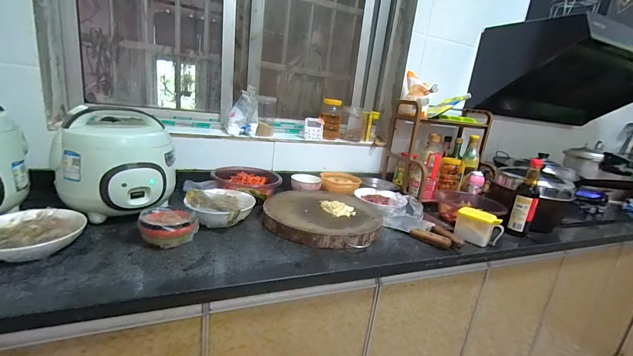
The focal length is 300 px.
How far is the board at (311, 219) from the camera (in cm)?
88.1
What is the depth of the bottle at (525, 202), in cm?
94.2
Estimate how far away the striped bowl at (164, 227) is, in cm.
67.7
